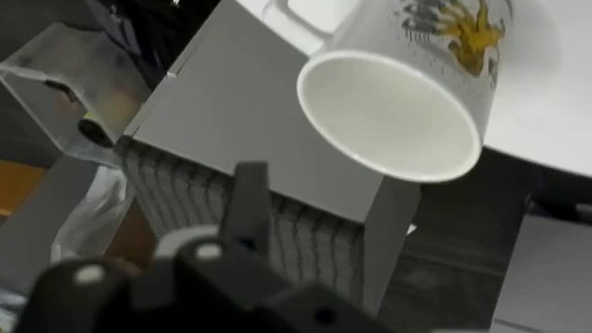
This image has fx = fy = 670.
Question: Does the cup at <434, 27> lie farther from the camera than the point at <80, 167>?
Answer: No.

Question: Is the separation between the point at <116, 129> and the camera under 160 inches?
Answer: Yes.

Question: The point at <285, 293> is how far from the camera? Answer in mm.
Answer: Roughly 100 millimeters from the viewpoint.

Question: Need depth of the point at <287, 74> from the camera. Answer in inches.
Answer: The point at <287, 74> sits about 50.8 inches away.

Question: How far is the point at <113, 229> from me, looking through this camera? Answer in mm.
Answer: Approximately 2227 millimeters.

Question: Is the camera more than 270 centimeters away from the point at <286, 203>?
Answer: No.

